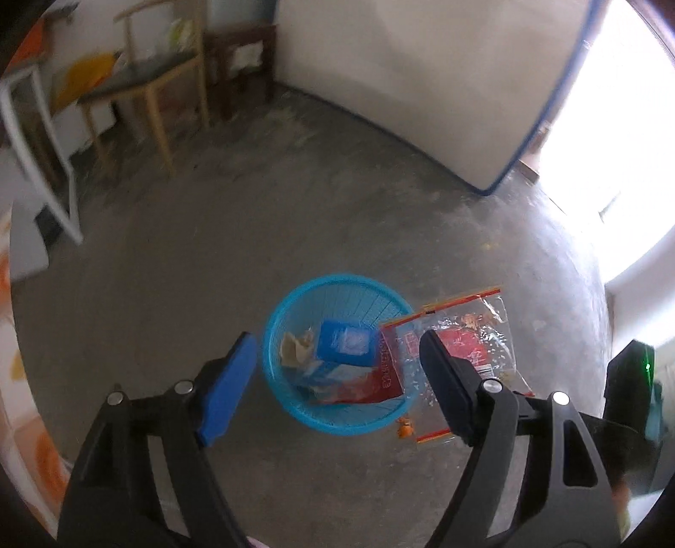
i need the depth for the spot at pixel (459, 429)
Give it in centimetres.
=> Around 7.2 cm
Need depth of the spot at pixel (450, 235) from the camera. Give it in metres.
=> Around 0.816 m
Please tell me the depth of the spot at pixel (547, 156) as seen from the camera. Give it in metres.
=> Around 1.305 m
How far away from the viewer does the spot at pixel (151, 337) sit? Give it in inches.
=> Around 20.6 in
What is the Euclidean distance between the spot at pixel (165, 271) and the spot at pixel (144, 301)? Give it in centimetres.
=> Around 10.5 cm
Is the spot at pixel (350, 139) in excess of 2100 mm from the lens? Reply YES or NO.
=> NO
